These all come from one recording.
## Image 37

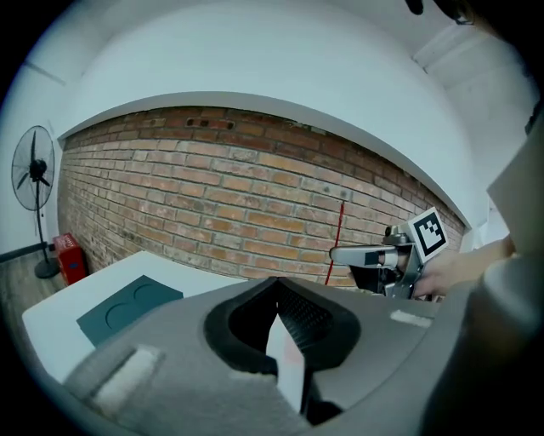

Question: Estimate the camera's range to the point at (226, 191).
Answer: About 0.477 m

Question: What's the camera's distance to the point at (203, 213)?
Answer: About 0.478 m

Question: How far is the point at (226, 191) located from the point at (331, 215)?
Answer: About 0.438 m

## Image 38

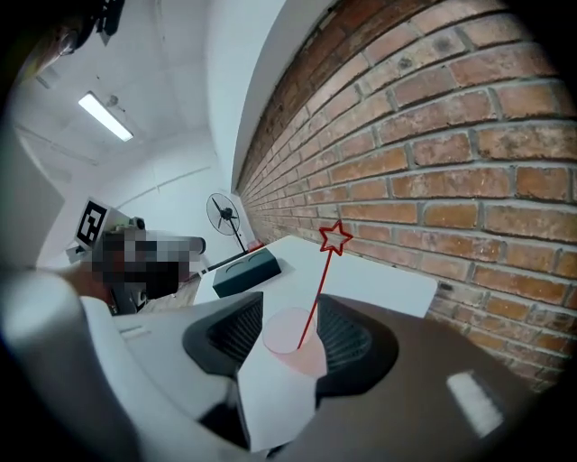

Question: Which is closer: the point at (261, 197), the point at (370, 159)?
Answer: The point at (370, 159)

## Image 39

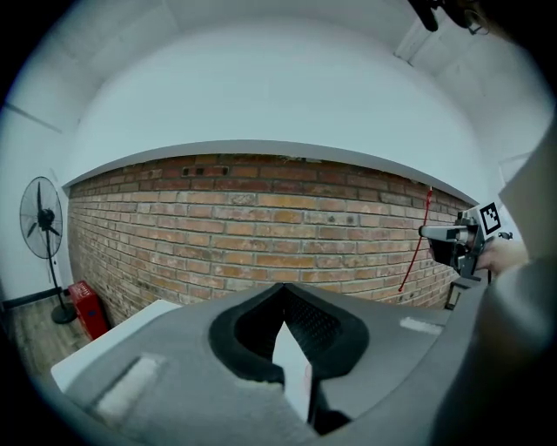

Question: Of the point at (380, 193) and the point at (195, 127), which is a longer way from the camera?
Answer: The point at (380, 193)

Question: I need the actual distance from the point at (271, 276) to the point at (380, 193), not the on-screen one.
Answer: About 0.605 m

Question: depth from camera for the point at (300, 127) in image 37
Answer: About 0.466 m

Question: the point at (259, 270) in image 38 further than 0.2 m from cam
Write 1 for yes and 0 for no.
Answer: 1

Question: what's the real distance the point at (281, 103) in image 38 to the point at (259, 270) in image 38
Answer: About 0.659 m

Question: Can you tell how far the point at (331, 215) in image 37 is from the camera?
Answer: About 0.515 m

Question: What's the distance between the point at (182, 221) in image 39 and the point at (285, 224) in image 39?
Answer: About 0.442 m

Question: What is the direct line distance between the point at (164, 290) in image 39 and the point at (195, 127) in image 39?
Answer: About 0.732 m

